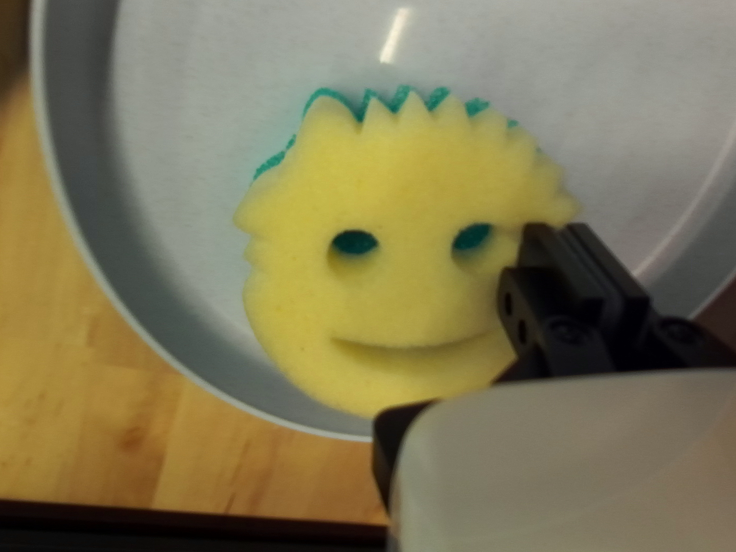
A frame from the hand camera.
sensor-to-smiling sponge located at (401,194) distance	14.5 centimetres
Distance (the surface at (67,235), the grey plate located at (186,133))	5.4 centimetres
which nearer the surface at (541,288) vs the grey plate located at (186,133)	The surface at (541,288)
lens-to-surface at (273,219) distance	14.3 centimetres
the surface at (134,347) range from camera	19.9 centimetres
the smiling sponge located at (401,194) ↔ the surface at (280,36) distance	6.2 centimetres
